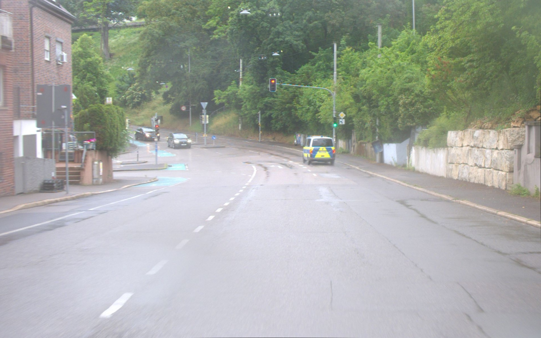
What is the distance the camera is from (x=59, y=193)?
106ft

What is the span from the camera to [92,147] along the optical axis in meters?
47.5

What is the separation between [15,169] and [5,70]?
3163mm

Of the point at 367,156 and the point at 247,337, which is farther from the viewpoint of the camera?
the point at 367,156

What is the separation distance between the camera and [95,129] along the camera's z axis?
48.4 m

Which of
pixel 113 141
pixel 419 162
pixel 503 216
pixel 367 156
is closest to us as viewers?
pixel 503 216

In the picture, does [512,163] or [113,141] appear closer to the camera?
[512,163]

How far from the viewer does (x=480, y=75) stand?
120 ft

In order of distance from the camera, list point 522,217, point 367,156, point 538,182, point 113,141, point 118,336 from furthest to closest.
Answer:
point 367,156, point 113,141, point 538,182, point 522,217, point 118,336

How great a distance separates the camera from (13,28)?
30.6 metres

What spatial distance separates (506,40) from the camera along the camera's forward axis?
3966 centimetres

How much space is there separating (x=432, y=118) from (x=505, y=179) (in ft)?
81.2

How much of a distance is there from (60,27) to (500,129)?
22.8 metres

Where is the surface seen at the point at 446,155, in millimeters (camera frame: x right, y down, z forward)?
(8213, -481, 44657)

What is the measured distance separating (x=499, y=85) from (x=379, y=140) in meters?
30.8

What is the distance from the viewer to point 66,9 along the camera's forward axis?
1891 inches

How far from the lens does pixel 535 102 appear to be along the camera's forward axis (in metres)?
31.9

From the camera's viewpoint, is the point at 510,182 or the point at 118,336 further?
the point at 510,182

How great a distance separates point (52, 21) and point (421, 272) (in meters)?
36.9

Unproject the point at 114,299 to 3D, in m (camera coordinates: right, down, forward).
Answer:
(-1.57, 1.36, 9.83)

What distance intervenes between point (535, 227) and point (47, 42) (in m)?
30.7

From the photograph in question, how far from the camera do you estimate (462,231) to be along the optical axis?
60.4ft

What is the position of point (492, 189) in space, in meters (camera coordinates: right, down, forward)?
(7.60, 0.80, 32.87)
